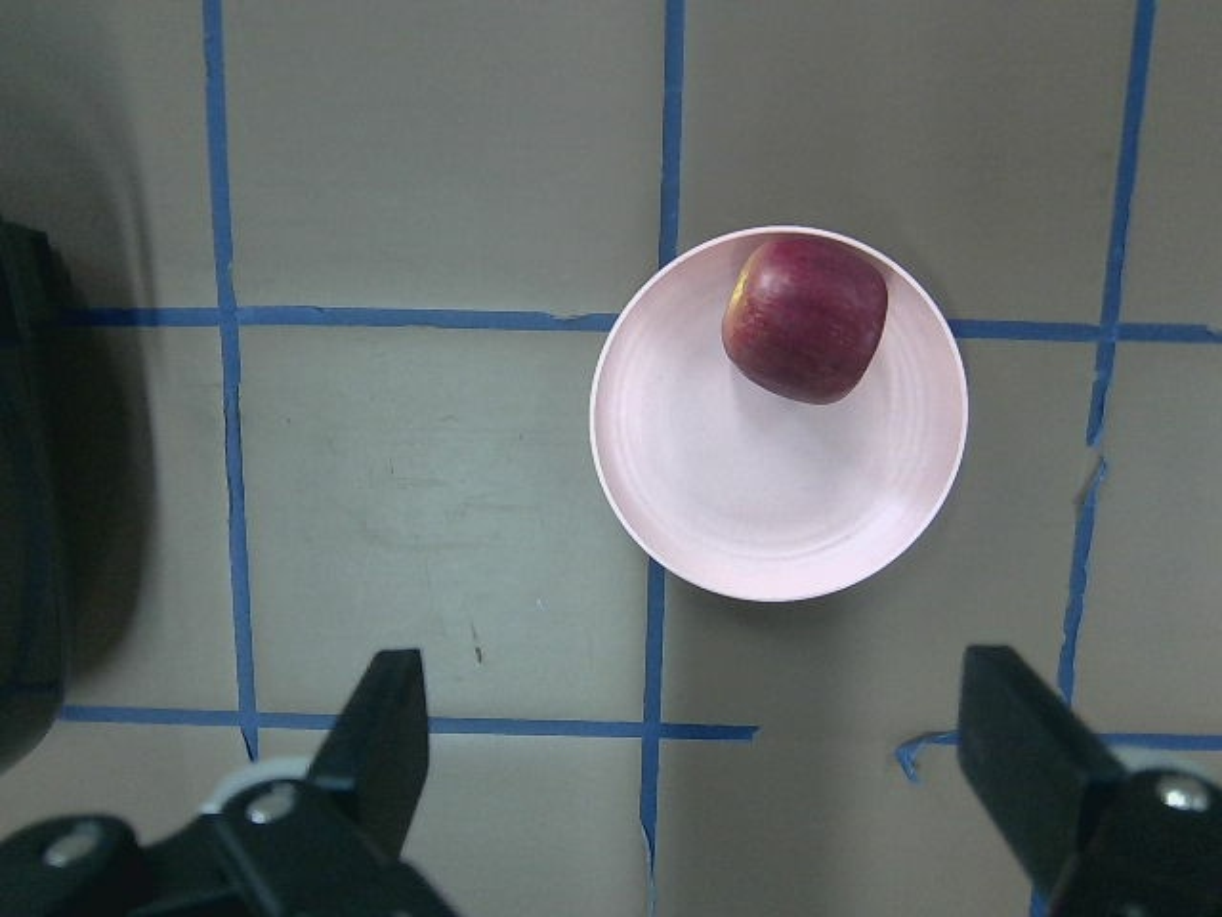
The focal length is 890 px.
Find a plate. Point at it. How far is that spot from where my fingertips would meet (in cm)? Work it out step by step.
Where the fingertips would meet: pixel (690, 671), depth ≈ 15.9 cm
Plate: pixel (770, 497), depth ≈ 49.5 cm
Forward = object depth - fingertip depth = 49.5 - 15.9 = 33.6 cm
Right of the fingertips ≈ 6.8 cm
Down from the fingertips ≈ -1.5 cm
Total distance = sqrt(forward^2 + right^2 + down^2) = sqrt(33.6^2 + 6.8^2 + (-1.5)^2) = 34.3 cm
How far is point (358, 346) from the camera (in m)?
0.491
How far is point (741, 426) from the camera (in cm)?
49.0
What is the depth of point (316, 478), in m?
0.504
